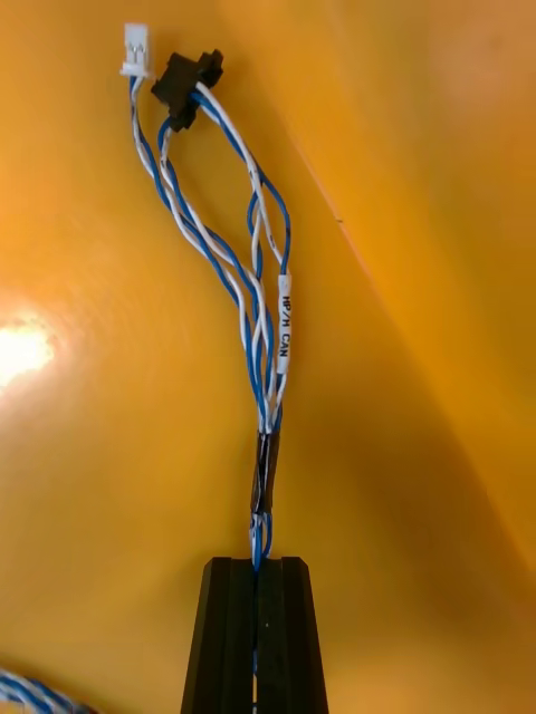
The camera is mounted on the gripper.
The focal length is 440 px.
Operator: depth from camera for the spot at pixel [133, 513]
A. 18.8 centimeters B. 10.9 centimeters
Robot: B. 10.9 centimeters
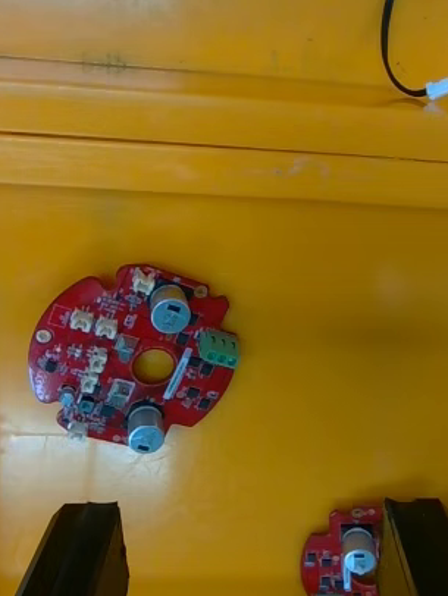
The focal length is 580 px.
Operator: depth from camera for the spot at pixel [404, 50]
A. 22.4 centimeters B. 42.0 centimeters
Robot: A. 22.4 centimeters
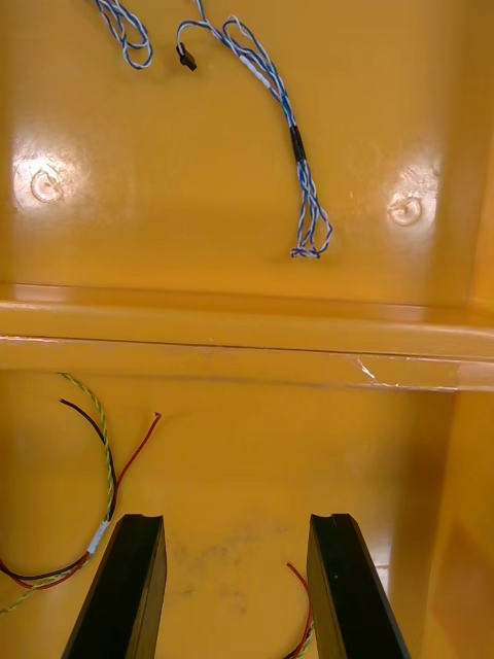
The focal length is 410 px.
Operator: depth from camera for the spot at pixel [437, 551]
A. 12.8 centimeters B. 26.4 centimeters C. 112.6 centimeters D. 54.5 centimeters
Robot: B. 26.4 centimeters
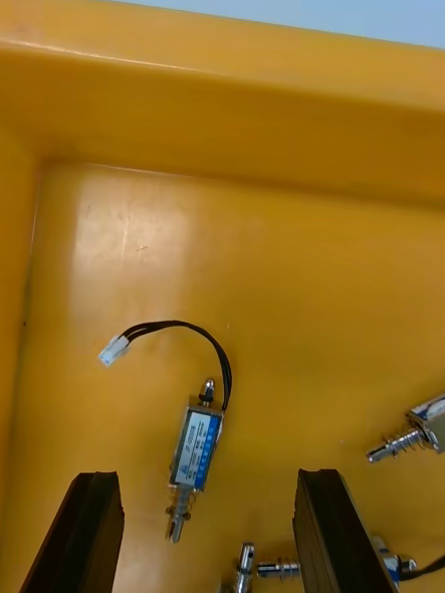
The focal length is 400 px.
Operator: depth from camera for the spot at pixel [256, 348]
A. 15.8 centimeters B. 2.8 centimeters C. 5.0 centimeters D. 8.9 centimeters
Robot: A. 15.8 centimeters
